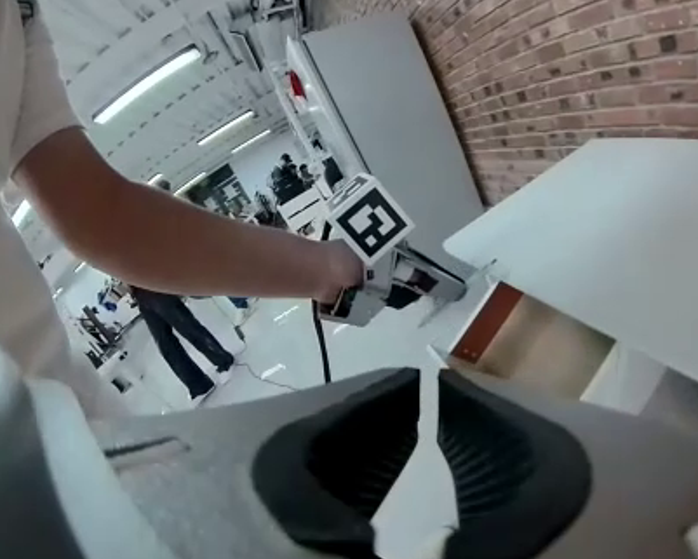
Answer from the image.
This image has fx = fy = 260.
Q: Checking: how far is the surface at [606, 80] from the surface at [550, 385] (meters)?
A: 0.802 metres
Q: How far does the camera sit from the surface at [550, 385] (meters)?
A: 0.399 metres
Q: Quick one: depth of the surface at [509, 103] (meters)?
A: 0.743 metres
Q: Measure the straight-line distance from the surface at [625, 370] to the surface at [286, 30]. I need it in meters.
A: 3.840 metres
